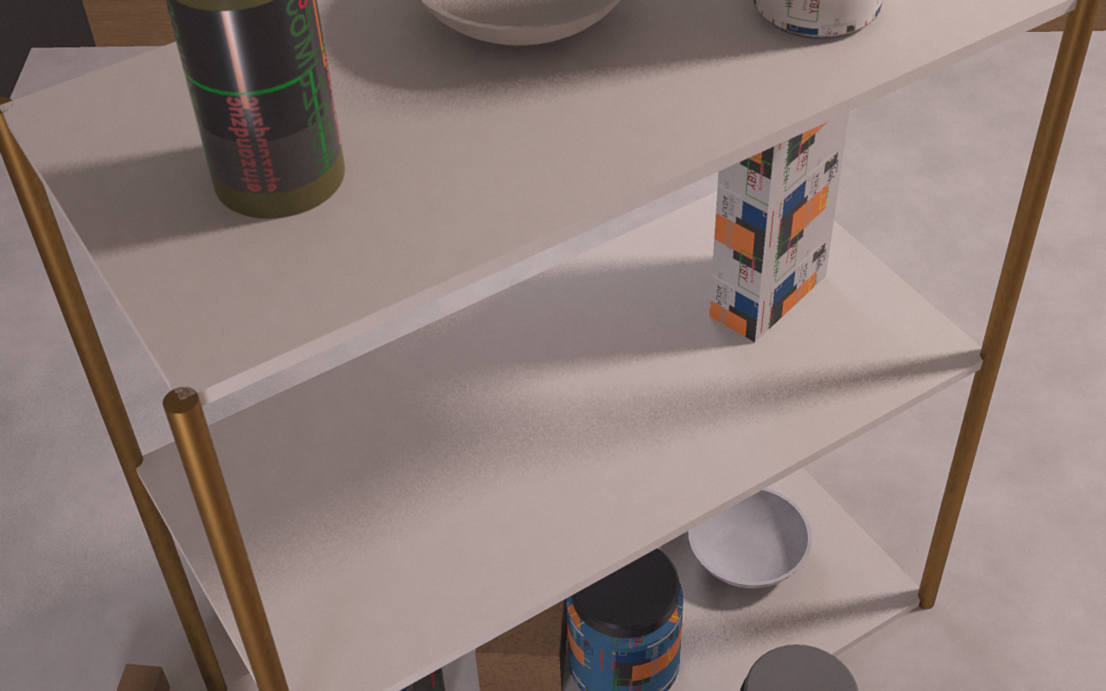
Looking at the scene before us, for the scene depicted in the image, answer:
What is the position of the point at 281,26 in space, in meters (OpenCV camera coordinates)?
(-0.111, -0.131, 0.615)

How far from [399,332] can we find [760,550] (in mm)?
413

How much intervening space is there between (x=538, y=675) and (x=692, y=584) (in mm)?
161

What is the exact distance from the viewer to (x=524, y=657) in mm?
1103

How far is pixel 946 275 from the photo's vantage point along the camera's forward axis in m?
1.453

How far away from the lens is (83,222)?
684mm

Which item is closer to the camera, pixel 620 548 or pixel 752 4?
pixel 752 4

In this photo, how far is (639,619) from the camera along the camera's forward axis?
3.468ft

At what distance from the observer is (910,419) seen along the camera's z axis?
4.365 feet

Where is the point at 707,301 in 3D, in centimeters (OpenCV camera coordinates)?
(10.6, -3.0, 103.2)

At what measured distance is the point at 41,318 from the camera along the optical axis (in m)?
1.452

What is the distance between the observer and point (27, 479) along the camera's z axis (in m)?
1.315

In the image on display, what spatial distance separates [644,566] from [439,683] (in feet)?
0.566

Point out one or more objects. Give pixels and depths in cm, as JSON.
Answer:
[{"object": "box", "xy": [775, 228], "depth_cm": 93.9}, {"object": "jar", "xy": [627, 628], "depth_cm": 105.4}]

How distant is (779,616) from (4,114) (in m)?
0.712

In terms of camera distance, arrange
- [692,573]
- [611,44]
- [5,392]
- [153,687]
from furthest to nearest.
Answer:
[5,392]
[692,573]
[153,687]
[611,44]

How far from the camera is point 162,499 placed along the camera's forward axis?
3.047 feet

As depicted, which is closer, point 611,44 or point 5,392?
point 611,44
